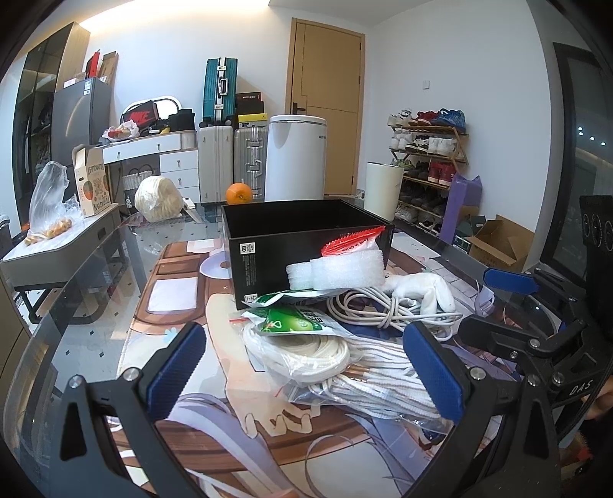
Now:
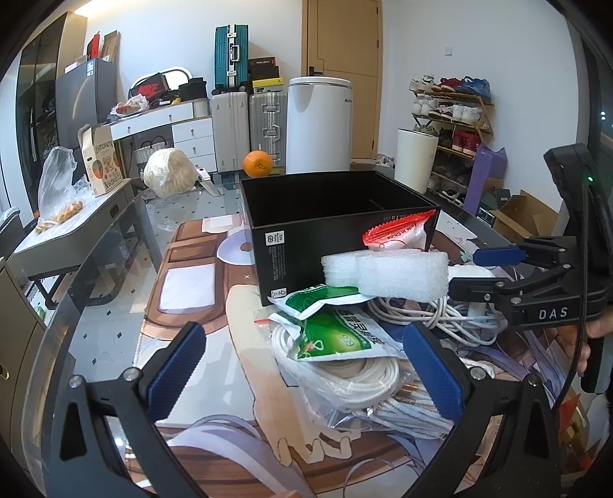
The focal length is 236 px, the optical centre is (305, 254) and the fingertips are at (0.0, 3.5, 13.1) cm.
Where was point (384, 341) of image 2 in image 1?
[336, 328]
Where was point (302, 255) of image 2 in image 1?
[271, 265]
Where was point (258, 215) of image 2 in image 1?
[235, 230]
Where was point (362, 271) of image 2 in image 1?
[315, 271]
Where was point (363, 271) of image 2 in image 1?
[316, 270]
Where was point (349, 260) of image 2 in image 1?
[307, 265]
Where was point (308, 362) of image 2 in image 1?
[271, 343]
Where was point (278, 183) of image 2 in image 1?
[254, 210]
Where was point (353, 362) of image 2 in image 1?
[309, 341]
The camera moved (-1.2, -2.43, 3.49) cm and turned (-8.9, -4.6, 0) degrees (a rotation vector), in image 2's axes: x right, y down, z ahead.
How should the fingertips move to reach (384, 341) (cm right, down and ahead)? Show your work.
In image 1: (336, 328)
Lens distortion: too large to triangulate
Depth by eye ≈ 12.6 cm
Right of the camera ≈ 4.6 cm
Down from the camera ≈ 5.1 cm
Offset = (right, down, depth) - fingertips = (4.6, 5.1, 12.6) - (0.0, 3.5, 13.1) = (4.6, 1.6, -0.5) cm
Between the fingers? maybe
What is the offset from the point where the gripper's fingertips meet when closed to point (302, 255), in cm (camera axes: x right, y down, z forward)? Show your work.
In image 1: (271, 265)
Lens distortion: small
With the camera's turn undone = (271, 265) rotated by (8.9, 4.6, 0) degrees = (290, 228)
Disparity in y = 228 - 255 = -27 px
Pixels from centre = 228 - 254 = -26 px
Depth = (focal length * move down - pixels from centre * move ahead) / disparity = (236 * (-2.43) - (-26) * 3.49) / (-27) = (-573.48 - (-90.74)) / (-27) = -482.74 / (-27) = 17.9 cm
Right of the camera = (x - centre x) * depth / focal length = (302 - 305) * 17.9 / 236 = -0.2 cm
Down from the camera = (y - centre y) * depth / focal length = (255 - 254) * 17.9 / 236 = 0.1 cm
Offset = (right, down, depth) - fingertips = (-0.2, 0.1, 17.9) - (0.0, 3.5, 13.1) = (-0.2, -3.4, 4.8) cm
Between the fingers? no
